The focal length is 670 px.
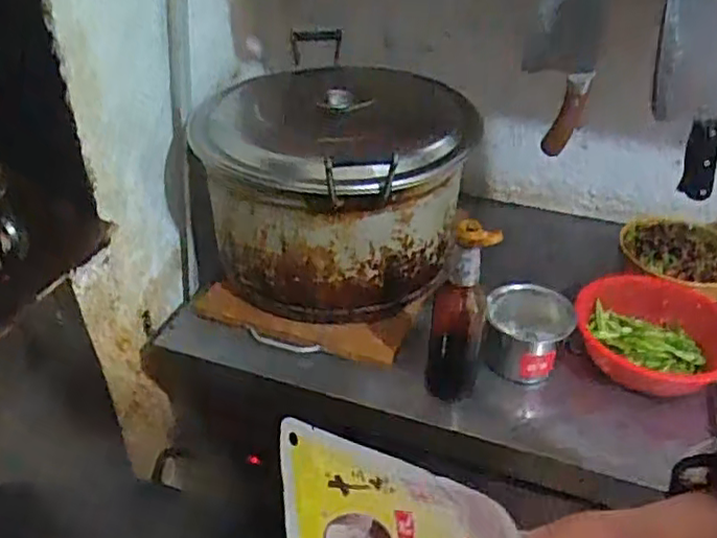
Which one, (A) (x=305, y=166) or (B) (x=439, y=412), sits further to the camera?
(B) (x=439, y=412)

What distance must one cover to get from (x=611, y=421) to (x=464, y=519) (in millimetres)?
530

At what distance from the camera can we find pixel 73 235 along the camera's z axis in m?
0.725

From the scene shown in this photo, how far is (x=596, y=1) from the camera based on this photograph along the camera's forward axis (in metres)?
0.734

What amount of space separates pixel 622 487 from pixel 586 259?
386mm

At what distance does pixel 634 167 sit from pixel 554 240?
8.79 inches

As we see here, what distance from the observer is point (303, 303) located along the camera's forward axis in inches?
34.11

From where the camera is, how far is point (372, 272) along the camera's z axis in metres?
0.867

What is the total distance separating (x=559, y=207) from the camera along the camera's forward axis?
1238 mm

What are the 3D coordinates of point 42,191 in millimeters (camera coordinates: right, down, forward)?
(-334, -82, 698)

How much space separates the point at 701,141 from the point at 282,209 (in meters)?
0.481

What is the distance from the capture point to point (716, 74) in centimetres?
84.4

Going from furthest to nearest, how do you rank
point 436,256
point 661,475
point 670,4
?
point 436,256
point 661,475
point 670,4

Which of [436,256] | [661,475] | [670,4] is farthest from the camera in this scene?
[436,256]

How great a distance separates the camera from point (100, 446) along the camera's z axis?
2.296ft

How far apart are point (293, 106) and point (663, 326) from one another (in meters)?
0.574

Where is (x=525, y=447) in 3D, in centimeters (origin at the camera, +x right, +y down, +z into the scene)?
(20.4, 21.9, 82.5)

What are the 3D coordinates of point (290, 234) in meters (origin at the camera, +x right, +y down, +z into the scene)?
(-0.082, -0.041, 0.798)

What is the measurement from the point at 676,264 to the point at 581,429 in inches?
11.20

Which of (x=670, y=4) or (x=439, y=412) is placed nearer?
(x=670, y=4)

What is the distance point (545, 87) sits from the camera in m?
0.929

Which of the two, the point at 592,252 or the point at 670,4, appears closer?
the point at 670,4

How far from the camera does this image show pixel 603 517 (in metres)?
0.391
